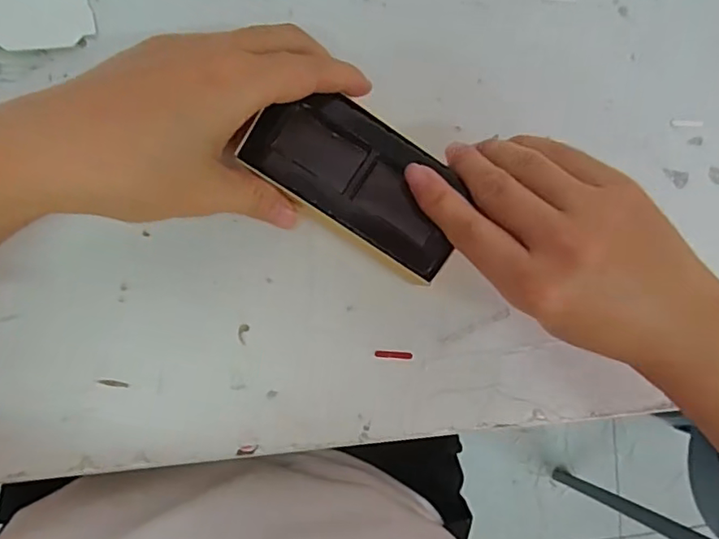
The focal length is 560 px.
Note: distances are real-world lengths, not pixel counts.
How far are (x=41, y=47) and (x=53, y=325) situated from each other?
0.125 m

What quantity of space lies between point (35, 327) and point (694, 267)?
0.285 m

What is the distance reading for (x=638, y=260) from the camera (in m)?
0.210

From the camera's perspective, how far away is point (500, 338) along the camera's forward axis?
0.942ft

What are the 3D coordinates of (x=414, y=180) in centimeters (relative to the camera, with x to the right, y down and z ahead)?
(2.3, -3.8, 23.6)

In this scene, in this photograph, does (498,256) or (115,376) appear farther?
(115,376)

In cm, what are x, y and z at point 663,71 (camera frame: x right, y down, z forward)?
(16.3, -10.6, 30.1)

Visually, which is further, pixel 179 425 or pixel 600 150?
pixel 600 150

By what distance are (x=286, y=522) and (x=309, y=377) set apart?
0.071 meters

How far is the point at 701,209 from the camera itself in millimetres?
305

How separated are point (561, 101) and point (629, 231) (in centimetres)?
10.8

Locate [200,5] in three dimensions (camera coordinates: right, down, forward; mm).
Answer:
(-76, -125, 266)

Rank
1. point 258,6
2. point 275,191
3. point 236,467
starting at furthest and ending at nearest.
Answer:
point 236,467 > point 258,6 > point 275,191

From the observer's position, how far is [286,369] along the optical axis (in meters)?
0.271

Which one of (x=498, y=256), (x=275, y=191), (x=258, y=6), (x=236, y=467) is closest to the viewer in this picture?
(x=498, y=256)

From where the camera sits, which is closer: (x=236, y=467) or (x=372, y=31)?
(x=372, y=31)

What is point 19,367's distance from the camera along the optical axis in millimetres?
253

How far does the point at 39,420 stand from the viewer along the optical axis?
0.254 m

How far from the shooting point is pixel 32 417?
254mm

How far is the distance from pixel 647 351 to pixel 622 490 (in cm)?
104.8

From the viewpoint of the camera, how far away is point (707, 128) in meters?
0.305

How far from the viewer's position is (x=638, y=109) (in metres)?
0.297

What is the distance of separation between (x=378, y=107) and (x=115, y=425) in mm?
194
